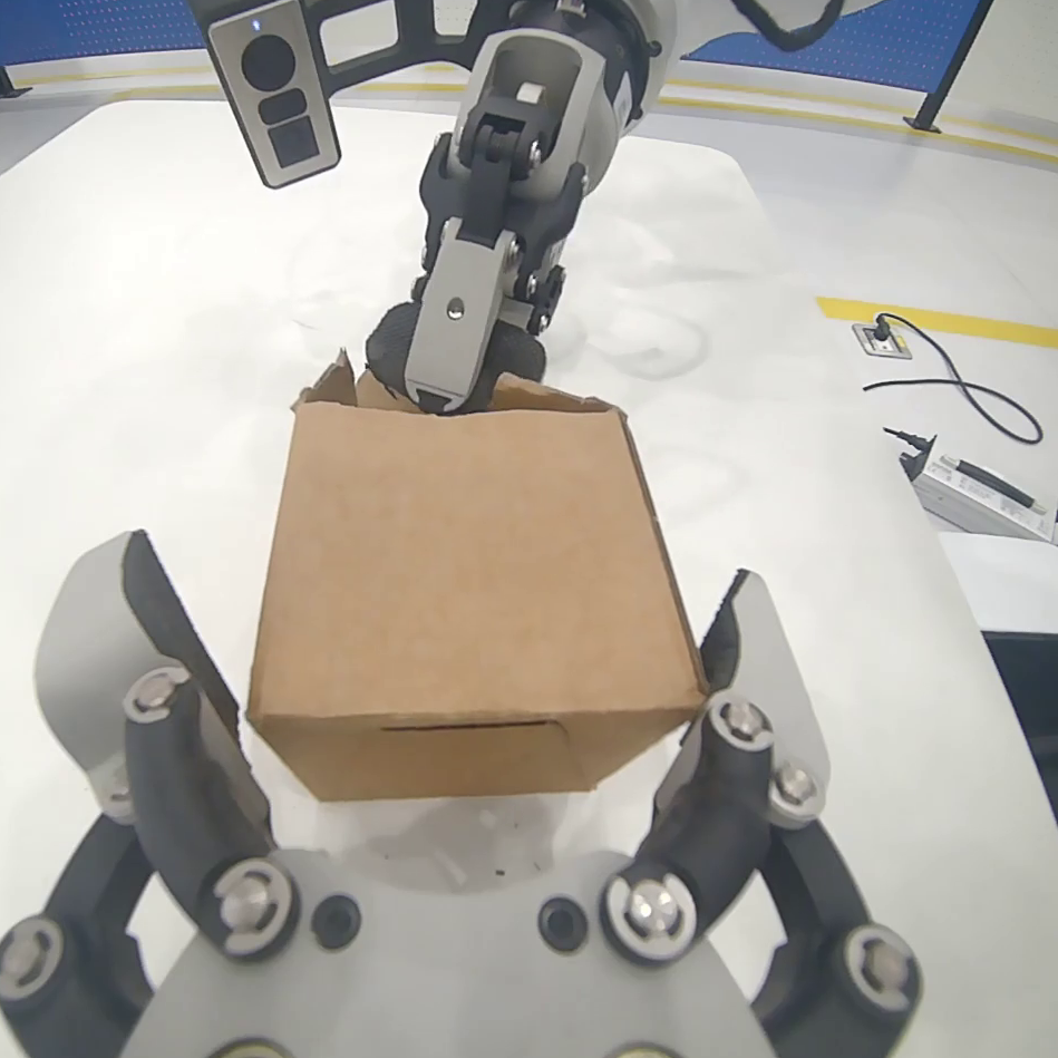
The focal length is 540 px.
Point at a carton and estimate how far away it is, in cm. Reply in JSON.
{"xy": [459, 575], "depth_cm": 10.3}
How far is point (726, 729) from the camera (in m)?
0.080
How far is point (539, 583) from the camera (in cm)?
10.2
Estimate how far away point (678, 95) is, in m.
2.312
